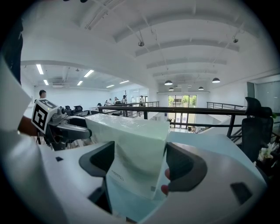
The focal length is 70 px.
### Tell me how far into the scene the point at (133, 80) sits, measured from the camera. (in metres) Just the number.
3.46

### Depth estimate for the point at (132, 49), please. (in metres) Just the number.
2.58

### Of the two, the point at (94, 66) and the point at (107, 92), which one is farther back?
point at (107, 92)

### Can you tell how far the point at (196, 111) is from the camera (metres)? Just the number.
0.71

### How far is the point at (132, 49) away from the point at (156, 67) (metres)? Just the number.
2.28

